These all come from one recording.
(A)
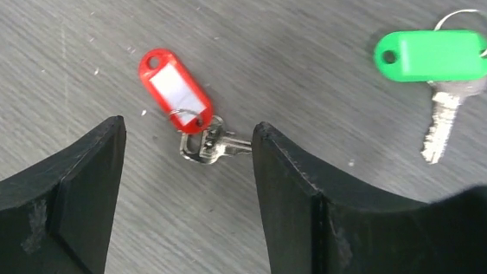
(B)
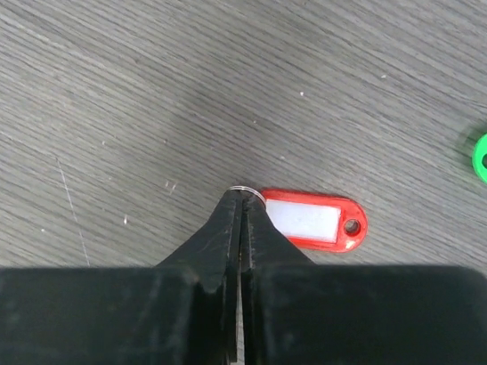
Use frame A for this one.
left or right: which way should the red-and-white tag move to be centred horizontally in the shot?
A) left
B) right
B
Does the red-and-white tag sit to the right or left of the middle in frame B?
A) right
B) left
A
